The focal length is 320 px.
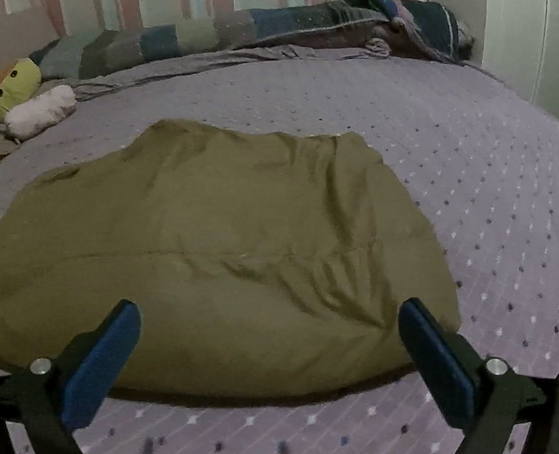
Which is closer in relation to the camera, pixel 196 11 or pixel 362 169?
pixel 362 169

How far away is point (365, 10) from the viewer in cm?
104.2

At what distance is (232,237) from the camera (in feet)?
0.888

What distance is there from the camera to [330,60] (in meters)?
1.086

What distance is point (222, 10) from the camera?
1.372 m

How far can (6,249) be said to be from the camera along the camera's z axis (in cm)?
26.7

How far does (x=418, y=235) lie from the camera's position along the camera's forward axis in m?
0.278

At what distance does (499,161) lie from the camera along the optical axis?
50.1cm

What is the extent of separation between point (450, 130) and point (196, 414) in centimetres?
69.3

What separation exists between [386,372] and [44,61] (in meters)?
1.649

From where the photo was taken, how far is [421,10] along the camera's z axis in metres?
1.069

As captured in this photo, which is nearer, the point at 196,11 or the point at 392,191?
the point at 392,191

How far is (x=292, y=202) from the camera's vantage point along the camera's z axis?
0.314m

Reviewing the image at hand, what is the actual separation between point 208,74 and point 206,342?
1.048 meters

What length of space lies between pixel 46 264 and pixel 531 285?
551 mm

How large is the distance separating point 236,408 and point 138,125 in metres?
0.727

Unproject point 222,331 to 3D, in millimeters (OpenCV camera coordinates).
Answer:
(-42, 78, 224)

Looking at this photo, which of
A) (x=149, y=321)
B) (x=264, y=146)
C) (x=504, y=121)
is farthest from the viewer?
(x=504, y=121)

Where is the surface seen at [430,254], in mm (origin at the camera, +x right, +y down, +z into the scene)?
(139, 27, 267)

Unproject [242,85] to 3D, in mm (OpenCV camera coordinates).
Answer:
(-113, -435, 900)

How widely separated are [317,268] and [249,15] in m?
1.198

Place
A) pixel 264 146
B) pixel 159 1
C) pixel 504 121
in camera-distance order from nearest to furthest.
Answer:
pixel 264 146 < pixel 504 121 < pixel 159 1

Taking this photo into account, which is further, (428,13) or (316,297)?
(428,13)
